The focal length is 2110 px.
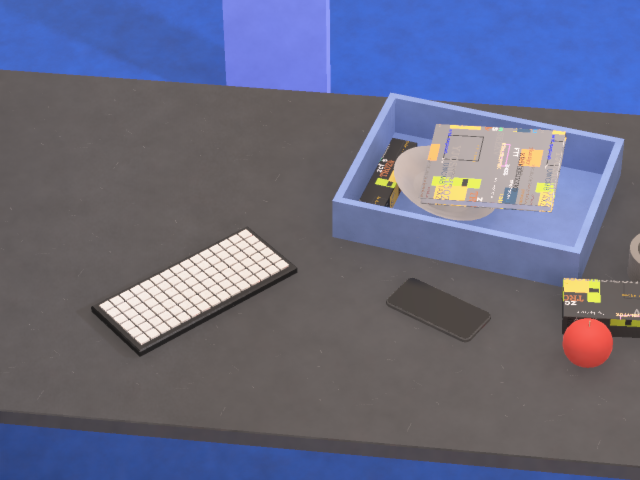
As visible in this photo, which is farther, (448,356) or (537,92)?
(537,92)

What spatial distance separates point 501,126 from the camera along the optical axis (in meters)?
3.485

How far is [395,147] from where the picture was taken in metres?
3.477

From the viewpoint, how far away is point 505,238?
10.660 feet

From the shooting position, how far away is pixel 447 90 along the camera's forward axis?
493.2 cm

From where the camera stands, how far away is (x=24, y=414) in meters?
3.082

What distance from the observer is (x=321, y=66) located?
4.785 m

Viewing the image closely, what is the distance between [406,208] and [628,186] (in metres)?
0.370

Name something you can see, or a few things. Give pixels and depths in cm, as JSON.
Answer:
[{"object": "phone", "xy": [438, 309], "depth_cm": 322.5}, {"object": "book", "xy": [493, 167], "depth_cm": 335.1}]

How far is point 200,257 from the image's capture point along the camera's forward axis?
3.309 meters

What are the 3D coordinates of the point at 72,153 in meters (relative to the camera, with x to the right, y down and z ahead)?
(-0.416, -0.145, 3.540)

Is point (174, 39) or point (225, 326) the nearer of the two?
point (225, 326)

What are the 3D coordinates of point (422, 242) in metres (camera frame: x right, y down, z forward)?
(0.161, 0.004, 3.312)

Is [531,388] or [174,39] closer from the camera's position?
[531,388]

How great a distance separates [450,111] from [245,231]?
0.417 metres

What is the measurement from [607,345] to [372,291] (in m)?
0.389

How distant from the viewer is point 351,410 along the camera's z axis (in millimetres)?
3074

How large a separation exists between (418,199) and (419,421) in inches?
18.17
